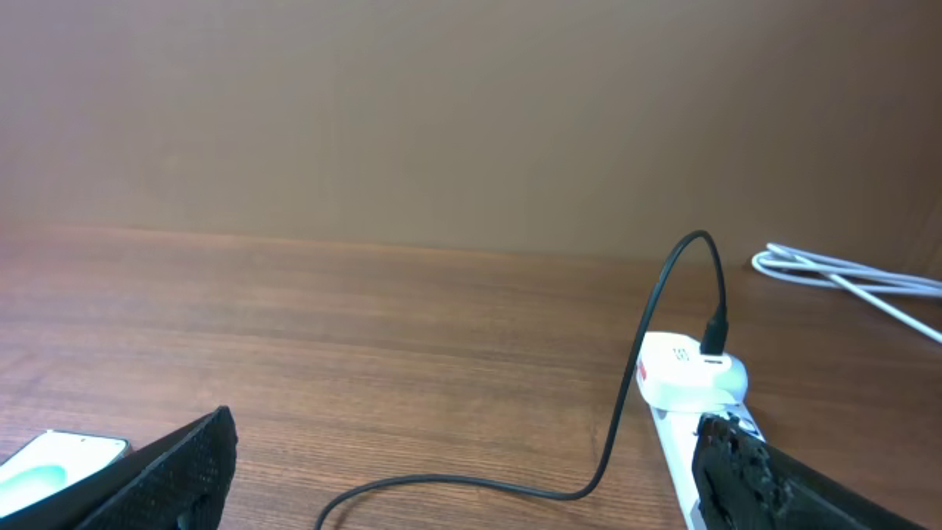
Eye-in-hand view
| fingertip-to-phone displacement | left 26 cm, then down 17 cm, then forward 15 cm |
